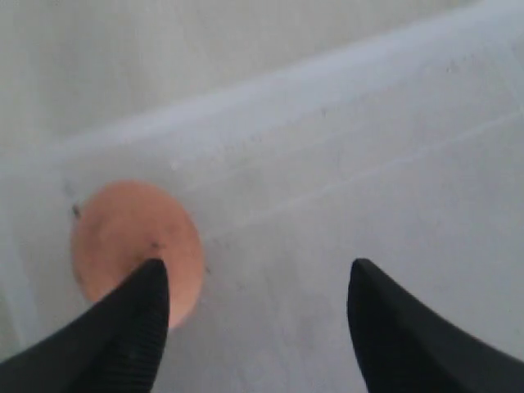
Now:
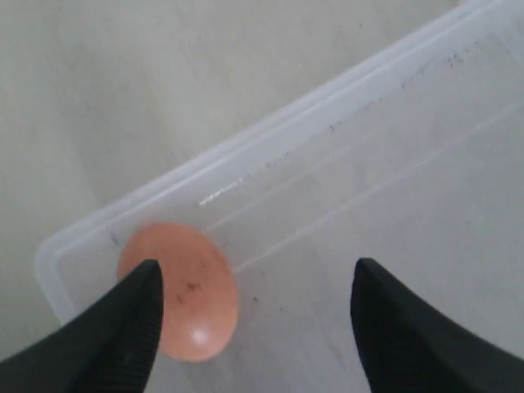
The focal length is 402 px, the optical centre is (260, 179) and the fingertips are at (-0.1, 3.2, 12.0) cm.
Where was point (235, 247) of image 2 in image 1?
[204, 216]
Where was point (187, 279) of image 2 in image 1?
[152, 238]
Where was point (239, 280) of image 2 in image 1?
[202, 251]
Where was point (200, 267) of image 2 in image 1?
[168, 229]
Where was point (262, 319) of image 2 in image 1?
[220, 295]
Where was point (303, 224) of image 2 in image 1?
[275, 204]
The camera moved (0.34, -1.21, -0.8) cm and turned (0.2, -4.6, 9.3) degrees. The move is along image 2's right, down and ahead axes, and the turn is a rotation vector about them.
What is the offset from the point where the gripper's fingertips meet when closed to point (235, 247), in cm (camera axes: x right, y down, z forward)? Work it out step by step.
Same point in image 1: (204, 216)
Lens distortion: small
With the camera's turn undone = (204, 216) rotated by (-0.2, 4.6, -9.3) degrees = (243, 223)
Shift in y = 223 - 247 = -24 px
Pixels from centre = 223 - 179 = 44 px
Depth = (focal length × move down - pixels from centre × move ahead) / shift = (402 × (-1.21) - 44 × (-0.8)) / (-24) = (-486.42 - (-35.2)) / (-24) = -451.22 / (-24) = 18.8 cm
Right of the camera = (x - centre x) × depth / focal length = (235 - 260) × 18.8 / 402 = -1.2 cm
Down from the camera = (y - centre y) × depth / focal length = (247 - 179) × 18.8 / 402 = 3.2 cm
Offset = (right, down, depth) - fingertips = (-1.2, 3.2, 18.8) - (-0.1, 3.2, 12.0) = (-1.1, 0.0, 6.8) cm
Would closing now pinch that exact spot? no
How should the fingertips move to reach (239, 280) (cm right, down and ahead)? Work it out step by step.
Same point in image 1: (202, 251)
Lens distortion: small
With the camera's turn undone = (202, 251) rotated by (-0.2, 4.6, -9.3) degrees = (247, 258)
Shift in y = 258 - 280 = -22 px
Pixels from centre = 258 - 179 = 79 px
Depth = (focal length × move down - pixels from centre × move ahead) / shift = (402 × (-1.21) - 79 × (-0.8)) / (-22) = (-486.42 - (-63.2)) / (-22) = -423.22 / (-22) = 19.2 cm
Right of the camera = (x - centre x) × depth / focal length = (239 - 260) × 19.2 / 402 = -1.0 cm
Down from the camera = (y - centre y) × depth / focal length = (280 - 179) × 19.2 / 402 = 4.8 cm
Offset = (right, down, depth) - fingertips = (-1.0, 4.8, 19.2) - (-0.1, 3.2, 12.0) = (-0.9, 1.6, 7.2) cm
Would closing now pinch that exact spot? no
